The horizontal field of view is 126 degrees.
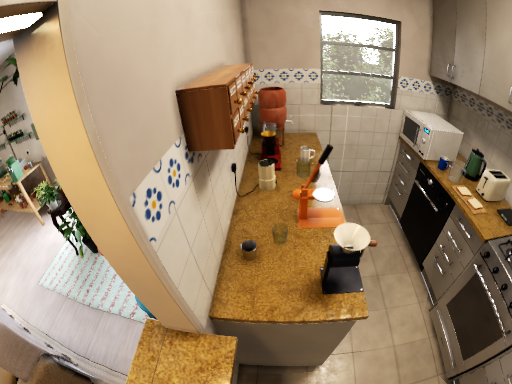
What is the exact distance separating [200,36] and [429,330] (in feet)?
7.617

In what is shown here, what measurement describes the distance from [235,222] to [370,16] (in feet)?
6.550

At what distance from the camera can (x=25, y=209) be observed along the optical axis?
2.495 metres

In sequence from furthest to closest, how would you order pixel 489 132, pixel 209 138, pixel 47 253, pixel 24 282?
pixel 47 253, pixel 24 282, pixel 489 132, pixel 209 138

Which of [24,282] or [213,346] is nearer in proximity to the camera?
[213,346]

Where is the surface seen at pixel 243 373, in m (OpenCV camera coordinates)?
(-0.084, 1.215, 1.226)

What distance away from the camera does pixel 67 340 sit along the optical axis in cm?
128.0

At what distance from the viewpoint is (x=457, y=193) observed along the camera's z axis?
118.4cm

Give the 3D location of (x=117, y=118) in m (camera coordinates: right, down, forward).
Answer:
(-0.235, -0.125, 0.334)

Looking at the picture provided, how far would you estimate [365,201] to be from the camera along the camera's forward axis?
250.6 cm

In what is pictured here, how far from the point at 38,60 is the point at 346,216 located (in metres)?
2.601

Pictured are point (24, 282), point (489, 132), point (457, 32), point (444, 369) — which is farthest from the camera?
point (24, 282)

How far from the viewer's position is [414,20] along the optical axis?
130.6cm

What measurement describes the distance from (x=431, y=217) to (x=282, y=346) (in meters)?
1.501

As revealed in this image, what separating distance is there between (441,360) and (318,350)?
3.719 ft

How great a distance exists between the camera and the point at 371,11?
135.4cm

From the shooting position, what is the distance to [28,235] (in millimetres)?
2393

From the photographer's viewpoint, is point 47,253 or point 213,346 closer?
point 213,346

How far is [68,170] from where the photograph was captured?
0.302 metres

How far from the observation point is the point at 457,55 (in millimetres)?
1101

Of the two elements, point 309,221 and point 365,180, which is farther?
point 365,180

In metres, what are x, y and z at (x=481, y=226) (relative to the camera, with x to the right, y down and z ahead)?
(1.368, 0.209, 0.927)

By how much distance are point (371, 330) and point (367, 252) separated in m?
0.783
